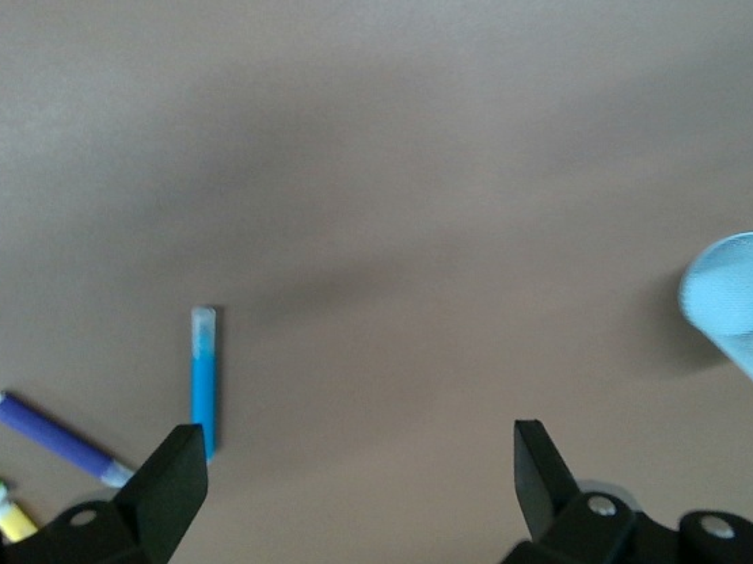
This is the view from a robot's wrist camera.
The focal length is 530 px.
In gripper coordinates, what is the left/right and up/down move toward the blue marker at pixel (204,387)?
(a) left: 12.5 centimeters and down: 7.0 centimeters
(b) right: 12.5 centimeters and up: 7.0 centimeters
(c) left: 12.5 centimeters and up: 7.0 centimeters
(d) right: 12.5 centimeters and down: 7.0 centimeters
(a) left: 12.5 centimeters and down: 7.0 centimeters
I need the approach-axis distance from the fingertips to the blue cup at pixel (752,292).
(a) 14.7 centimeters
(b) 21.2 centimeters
(a) 14.7 centimeters
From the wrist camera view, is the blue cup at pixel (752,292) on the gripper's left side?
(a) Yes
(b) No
(b) No
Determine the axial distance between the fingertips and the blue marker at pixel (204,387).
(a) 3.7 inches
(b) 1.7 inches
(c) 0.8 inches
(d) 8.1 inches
(d) 8.1 inches
